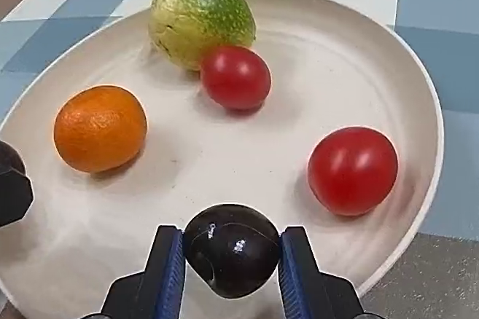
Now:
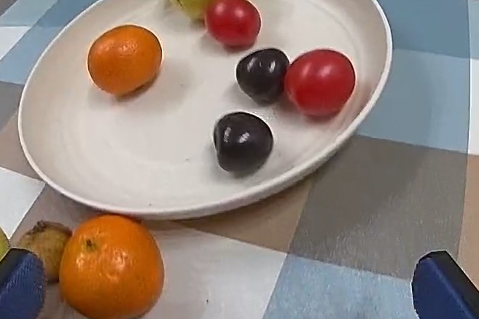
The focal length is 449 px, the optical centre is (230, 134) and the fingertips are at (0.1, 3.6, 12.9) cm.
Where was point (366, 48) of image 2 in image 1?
[402, 113]
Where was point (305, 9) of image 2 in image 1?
[322, 58]
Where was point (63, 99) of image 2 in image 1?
[30, 176]
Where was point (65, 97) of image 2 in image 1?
[32, 174]
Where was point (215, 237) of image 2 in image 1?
out of view
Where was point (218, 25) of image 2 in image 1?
[218, 84]
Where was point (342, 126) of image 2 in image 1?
[383, 226]
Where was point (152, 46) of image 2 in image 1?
[133, 115]
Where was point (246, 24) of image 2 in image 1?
[253, 82]
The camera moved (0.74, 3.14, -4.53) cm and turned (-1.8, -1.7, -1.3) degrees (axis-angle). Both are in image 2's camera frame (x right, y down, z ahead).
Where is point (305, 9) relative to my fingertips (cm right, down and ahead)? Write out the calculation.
In image 1: (322, 58)
Lens distortion: too large to triangulate
Depth ≈ 25.9 cm
Right of the camera ≈ 4.5 cm
Down from the camera ≈ -7.5 cm
From the fingertips = (right, down, depth) - fingertips = (4.5, -7.5, 25.9) - (0.1, 3.6, 12.9) = (4.4, -11.1, 13.0) cm
Is that point where the fingertips would close? no
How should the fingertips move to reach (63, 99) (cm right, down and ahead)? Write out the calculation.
In image 1: (30, 176)
Lens distortion: too large to triangulate
Depth ≈ 24.9 cm
Right of the camera ≈ -9.7 cm
Down from the camera ≈ -2.0 cm
From the fingertips = (right, down, depth) - fingertips = (-9.7, -2.0, 24.9) - (0.1, 3.6, 12.9) = (-9.8, -5.6, 12.0) cm
Is that point where the fingertips would close? no
